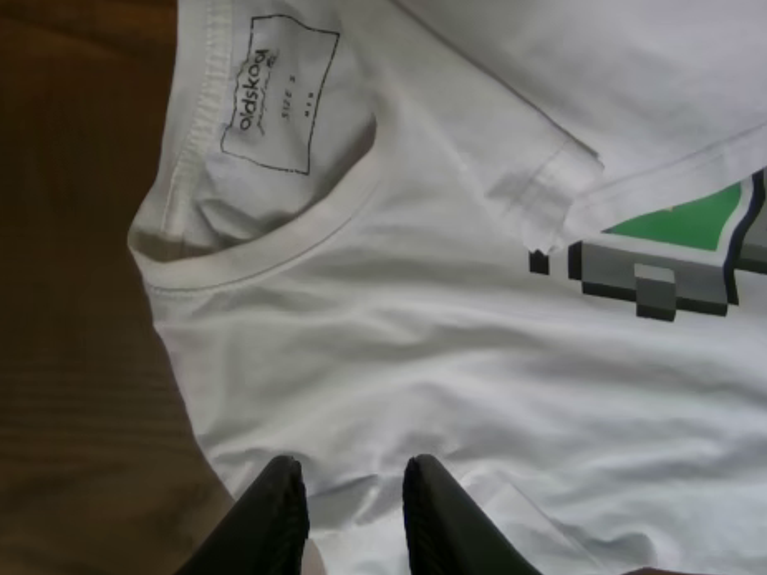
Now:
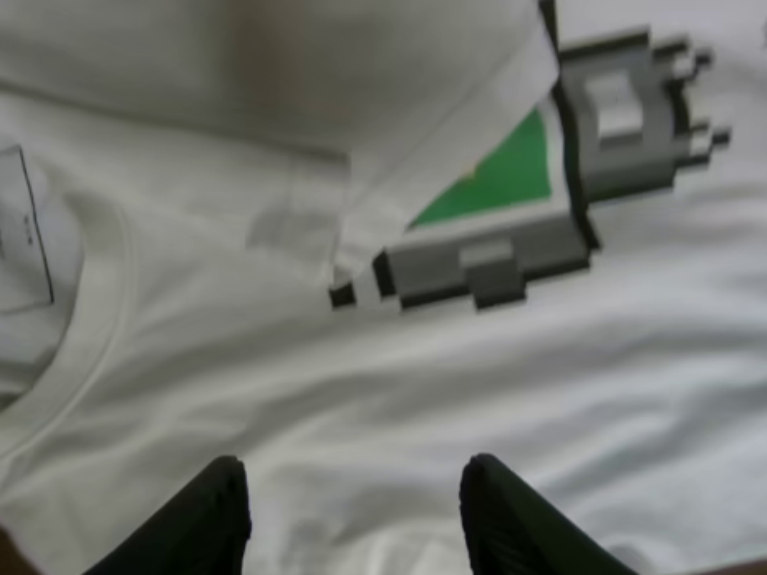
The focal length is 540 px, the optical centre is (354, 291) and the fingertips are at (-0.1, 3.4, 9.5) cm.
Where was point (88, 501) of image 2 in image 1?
[253, 354]
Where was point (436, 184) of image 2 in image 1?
[645, 207]
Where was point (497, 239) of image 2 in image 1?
[666, 267]
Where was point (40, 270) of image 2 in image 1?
[304, 143]
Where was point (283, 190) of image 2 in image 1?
[540, 162]
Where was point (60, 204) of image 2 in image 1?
[357, 95]
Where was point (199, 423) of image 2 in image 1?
[383, 323]
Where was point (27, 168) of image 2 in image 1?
[336, 53]
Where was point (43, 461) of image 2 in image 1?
[242, 305]
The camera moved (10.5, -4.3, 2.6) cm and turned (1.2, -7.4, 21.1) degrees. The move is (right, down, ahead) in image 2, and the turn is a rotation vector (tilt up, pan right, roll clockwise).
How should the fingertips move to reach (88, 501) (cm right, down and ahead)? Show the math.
In image 1: (253, 354)
Lens distortion: small
Corrected for the turn = (253, 354) rotated by (-1.2, 7.4, -21.1) degrees = (353, 384)
Shift in x = 353 − 88 = 265 px
Pixels from centre = 353 − 354 = -1 px
Depth = (focal length × move right − pixels from centre × move ahead) ÷ shift = (540 × 10.5 − (-1) × 2.6) ÷ 265 = (5670 − (-2.6)) ÷ 265 = 5672.6 ÷ 265 = 21.4 cm
Right of the camera = (x − centre x) × depth ÷ focal length = (88 − 354) × 21.4 ÷ 540 = -10.5 cm
Down from the camera = (y − centre y) × depth ÷ focal length = (501 − 291) × 21.4 ÷ 540 = 8.3 cm
Offset = (right, down, depth) − fingertips = (-10.5, 8.3, 21.4) − (-0.1, 3.4, 9.5) = (-10.4, 4.9, 11.9) cm
Would closing now pinch that exact spot? no
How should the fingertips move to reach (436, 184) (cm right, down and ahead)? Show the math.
In image 1: (645, 207)
Lens distortion: small
Corrected for the turn = (645, 207) rotated by (-1.2, 7.4, -21.1) degrees = (685, 93)
Shift in x = 685 − 436 = 249 px
Pixels from centre = 685 − 354 = 331 px
Depth = (focal length × move right − pixels from centre × move ahead) ÷ shift = (540 × 10.5 − 331 × 2.6) ÷ 249 = (5670 − 860.6) ÷ 249 = 4809.4 ÷ 249 = 19.3 cm
Right of the camera = (x − centre x) × depth ÷ focal length = (436 − 354) × 19.3 ÷ 540 = 2.9 cm
Down from the camera = (y − centre y) × depth ÷ focal length = (184 − 291) × 19.3 ÷ 540 = -3.8 cm
Offset = (right, down, depth) − fingertips = (2.9, -3.8, 19.3) − (-0.1, 3.4, 9.5) = (3.0, -7.2, 9.8) cm
Would closing now pinch that exact spot? no
